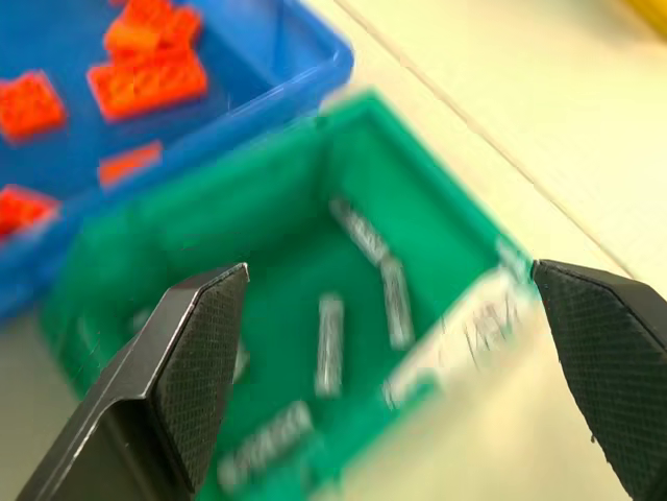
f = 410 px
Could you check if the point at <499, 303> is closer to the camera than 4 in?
no

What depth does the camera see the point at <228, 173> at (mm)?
163 mm

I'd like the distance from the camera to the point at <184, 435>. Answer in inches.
2.5 in

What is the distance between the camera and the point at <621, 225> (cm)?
27.3 cm

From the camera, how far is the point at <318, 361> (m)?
0.194 m

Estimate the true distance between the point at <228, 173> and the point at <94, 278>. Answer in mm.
64 mm

